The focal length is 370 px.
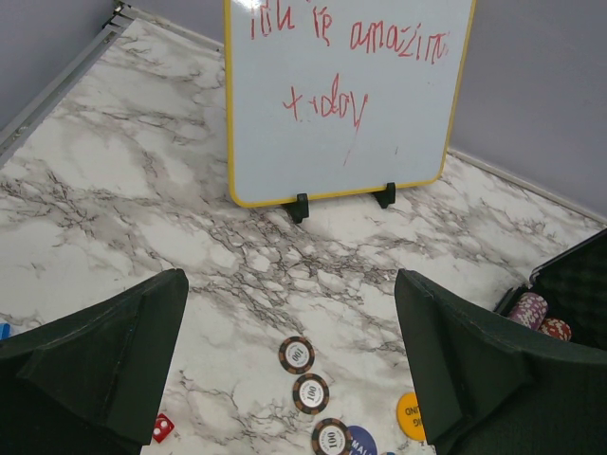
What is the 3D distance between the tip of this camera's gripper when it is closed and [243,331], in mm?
265

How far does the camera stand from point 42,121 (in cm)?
43.1

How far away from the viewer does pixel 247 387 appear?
36.6 cm

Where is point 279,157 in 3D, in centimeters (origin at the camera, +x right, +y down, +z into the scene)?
(-3.2, -8.8, 44.2)

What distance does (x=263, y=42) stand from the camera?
1.261 feet

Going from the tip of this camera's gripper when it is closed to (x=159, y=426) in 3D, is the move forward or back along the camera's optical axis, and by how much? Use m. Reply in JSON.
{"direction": "forward", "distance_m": 0.171}

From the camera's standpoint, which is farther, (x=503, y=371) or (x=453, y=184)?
(x=453, y=184)

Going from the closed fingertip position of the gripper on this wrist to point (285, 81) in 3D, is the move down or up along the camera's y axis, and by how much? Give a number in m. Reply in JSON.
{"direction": "up", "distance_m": 0.186}

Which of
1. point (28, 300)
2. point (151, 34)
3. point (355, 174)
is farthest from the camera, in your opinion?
point (151, 34)

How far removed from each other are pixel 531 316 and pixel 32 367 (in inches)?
21.94

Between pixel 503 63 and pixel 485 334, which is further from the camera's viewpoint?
pixel 503 63

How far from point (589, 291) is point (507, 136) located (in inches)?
12.32

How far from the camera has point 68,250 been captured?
0.370 metres

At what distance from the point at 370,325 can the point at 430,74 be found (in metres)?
0.346

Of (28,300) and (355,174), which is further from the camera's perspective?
(355,174)

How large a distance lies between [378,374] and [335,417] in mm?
72

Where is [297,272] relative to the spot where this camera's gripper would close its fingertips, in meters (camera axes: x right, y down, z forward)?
(-0.004, 0.030, 0.303)

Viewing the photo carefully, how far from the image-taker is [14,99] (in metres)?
0.449

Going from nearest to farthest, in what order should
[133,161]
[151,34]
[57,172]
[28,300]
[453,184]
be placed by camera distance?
[28,300] < [57,172] < [133,161] < [151,34] < [453,184]

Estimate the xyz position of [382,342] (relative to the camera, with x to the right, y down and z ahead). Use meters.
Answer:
(0.091, 0.133, 0.446)

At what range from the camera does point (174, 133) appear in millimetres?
490

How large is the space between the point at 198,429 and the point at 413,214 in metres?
0.413

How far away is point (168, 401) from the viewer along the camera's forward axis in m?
0.336

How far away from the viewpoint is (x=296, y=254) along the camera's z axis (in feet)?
1.522

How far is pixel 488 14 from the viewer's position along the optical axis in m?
0.523

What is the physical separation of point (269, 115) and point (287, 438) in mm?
337

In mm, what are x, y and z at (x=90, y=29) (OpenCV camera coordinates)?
(-326, -306, 555)
